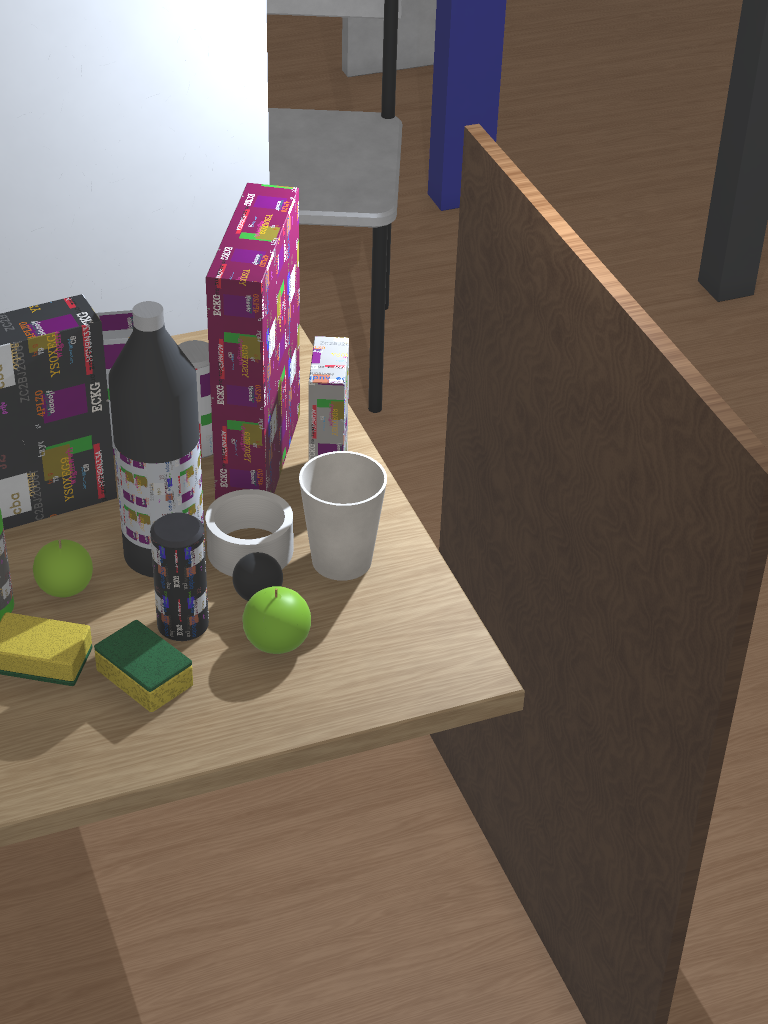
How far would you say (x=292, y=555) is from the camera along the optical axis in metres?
1.936

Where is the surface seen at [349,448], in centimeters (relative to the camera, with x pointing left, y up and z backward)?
(4.0, 7.4, -208.7)

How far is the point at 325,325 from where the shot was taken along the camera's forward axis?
385.9 cm

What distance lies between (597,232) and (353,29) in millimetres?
988

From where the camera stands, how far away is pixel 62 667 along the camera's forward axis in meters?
1.759

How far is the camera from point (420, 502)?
3398 millimetres

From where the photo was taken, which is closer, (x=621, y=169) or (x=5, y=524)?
(x=5, y=524)

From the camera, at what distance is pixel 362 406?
11.919 ft

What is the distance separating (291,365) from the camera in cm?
203.2

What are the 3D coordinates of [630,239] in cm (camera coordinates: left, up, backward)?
(-57.6, 63.7, -417.2)

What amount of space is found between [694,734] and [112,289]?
952mm

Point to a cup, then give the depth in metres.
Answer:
(342,525), 1.845 metres

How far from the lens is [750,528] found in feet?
5.773

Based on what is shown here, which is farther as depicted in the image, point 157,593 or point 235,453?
point 235,453

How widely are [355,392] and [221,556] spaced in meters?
1.800

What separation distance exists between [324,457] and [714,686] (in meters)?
0.483

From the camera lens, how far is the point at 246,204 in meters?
1.910

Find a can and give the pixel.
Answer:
[180,576]

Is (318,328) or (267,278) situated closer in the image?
(267,278)
